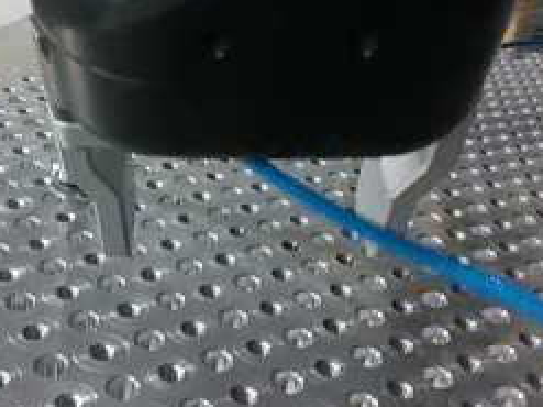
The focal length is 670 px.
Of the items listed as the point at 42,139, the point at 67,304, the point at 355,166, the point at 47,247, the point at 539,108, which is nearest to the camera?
the point at 67,304

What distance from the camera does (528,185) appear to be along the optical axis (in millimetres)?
332

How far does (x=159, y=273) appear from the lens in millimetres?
215

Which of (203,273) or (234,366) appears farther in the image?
(203,273)

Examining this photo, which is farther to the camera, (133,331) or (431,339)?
(431,339)

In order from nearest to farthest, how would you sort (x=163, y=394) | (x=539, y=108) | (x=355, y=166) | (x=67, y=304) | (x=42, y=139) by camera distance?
(x=163, y=394), (x=67, y=304), (x=42, y=139), (x=355, y=166), (x=539, y=108)

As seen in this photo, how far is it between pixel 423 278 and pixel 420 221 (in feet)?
0.146

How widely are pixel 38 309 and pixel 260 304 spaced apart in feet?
0.223

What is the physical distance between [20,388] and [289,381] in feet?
0.233

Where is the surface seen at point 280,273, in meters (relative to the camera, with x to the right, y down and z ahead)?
(0.003, 0.024, 0.230)

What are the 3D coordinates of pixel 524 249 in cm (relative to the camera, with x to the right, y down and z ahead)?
(9.8, 1.8, 27.5)

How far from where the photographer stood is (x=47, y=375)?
16.7 centimetres

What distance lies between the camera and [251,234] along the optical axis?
24.7cm

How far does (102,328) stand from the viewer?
0.611 ft

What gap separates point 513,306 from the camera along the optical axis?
0.776 feet

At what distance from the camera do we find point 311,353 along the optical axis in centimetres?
19.5

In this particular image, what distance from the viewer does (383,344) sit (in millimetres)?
205

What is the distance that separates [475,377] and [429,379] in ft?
0.045

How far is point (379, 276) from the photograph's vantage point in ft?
0.781

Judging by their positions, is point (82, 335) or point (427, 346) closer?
point (82, 335)

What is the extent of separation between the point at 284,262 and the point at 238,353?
5.3 centimetres

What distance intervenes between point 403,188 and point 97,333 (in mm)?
92

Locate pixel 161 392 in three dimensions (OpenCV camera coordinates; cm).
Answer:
(-2.8, 4.9, 17.0)
